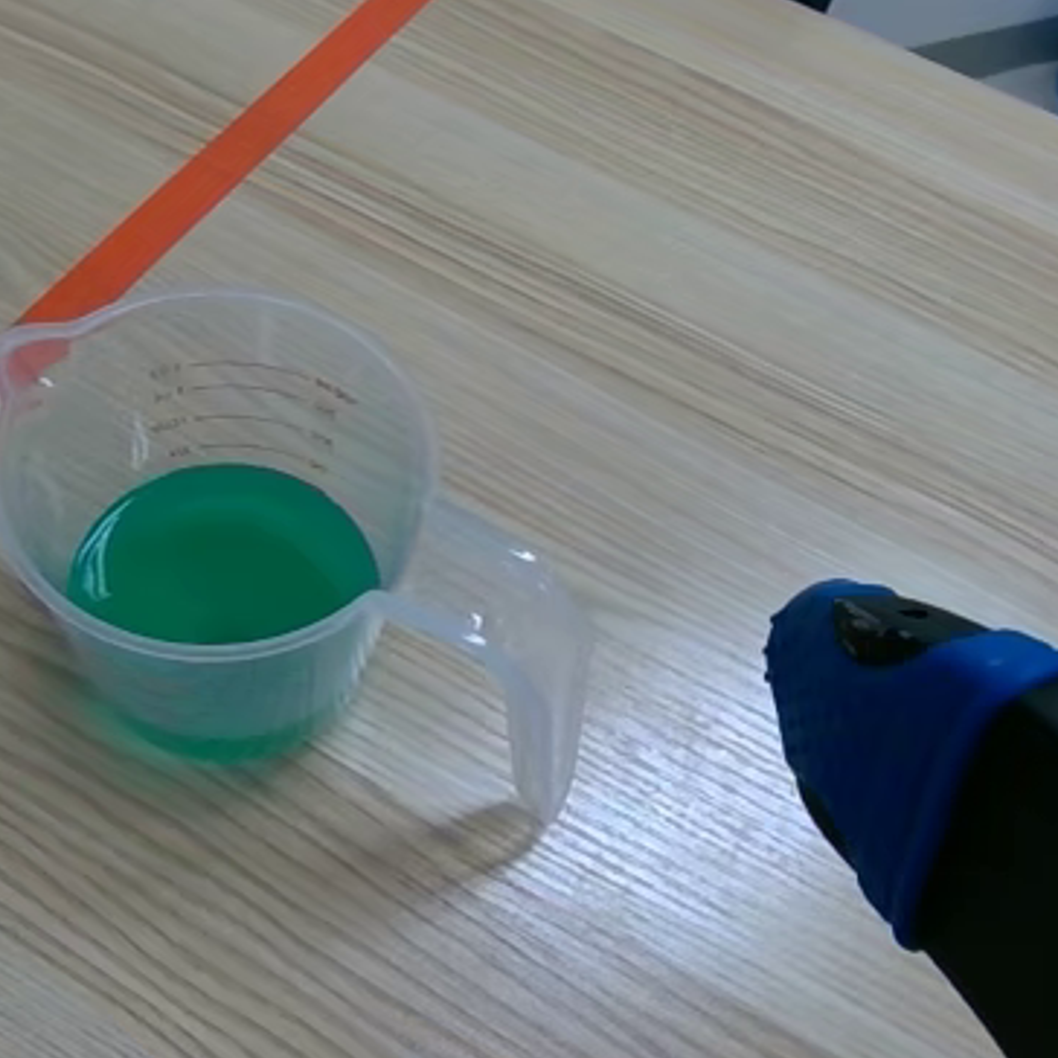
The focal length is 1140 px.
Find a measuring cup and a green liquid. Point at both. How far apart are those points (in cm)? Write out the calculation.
Measuring cup: pixel (155, 385), depth ≈ 26.8 cm
Green liquid: pixel (213, 553), depth ≈ 29.8 cm
Gap in the image plane ≈ 4.0 cm
Depth gap = 29.8 - 26.8 = 3.0 cm
Distance = √(gap in the image plane² + depth gap²) = √(4.0² + 3.0²) = 5.0 cm
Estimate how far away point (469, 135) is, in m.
0.421
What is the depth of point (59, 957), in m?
0.267
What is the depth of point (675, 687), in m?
0.319
